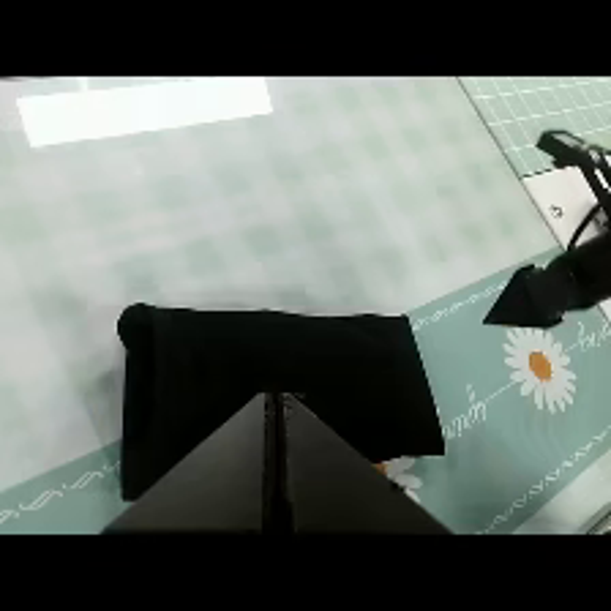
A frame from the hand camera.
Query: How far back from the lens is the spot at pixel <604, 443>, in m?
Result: Roughly 0.821 m from the viewpoint.
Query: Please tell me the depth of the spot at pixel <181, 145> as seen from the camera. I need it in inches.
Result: 27.7 in.
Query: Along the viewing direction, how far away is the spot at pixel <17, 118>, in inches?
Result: It's about 24.7 in away.
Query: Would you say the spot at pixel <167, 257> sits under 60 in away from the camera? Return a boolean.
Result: true
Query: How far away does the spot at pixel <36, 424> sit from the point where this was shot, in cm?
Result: About 52.3 cm from the camera.
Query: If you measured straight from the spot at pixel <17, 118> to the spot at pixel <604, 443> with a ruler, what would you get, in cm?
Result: The distance is about 76.7 cm.
